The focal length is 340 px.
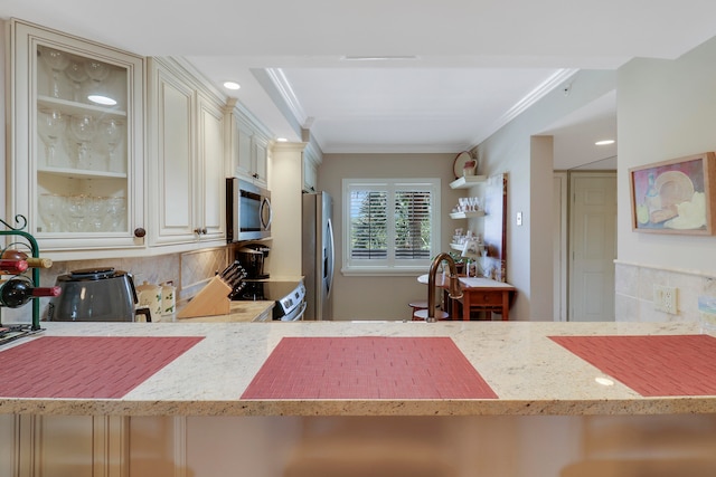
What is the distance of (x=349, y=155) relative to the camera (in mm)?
4648

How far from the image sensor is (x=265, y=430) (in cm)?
86

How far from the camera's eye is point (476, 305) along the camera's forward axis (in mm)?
3127

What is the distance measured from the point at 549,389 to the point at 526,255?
2.43 meters

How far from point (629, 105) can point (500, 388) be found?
1833mm

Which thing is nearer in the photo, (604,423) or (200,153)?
(604,423)

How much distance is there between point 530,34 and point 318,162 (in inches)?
134

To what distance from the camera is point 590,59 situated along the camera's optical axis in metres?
1.77

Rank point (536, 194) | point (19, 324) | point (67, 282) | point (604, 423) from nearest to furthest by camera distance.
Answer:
point (604, 423) → point (19, 324) → point (67, 282) → point (536, 194)

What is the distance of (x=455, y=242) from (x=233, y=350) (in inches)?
147

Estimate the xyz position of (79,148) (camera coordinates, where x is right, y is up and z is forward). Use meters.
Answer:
(-1.16, 0.38, 1.43)

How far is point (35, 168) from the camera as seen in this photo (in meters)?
1.24

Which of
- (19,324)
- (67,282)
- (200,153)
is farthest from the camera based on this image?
(200,153)

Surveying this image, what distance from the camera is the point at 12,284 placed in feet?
3.22

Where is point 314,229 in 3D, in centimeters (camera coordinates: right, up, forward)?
(-44, 9, 349)

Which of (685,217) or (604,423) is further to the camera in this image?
(685,217)

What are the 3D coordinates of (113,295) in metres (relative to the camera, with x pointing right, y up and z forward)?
(-1.01, -0.24, 1.42)

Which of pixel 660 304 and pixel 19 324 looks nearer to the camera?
pixel 19 324

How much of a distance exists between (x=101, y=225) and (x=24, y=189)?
293mm

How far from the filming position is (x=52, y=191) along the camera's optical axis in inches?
53.0

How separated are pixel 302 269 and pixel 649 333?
2.83m

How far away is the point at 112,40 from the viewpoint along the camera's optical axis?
1401mm

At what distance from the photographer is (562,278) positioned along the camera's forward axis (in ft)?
14.3
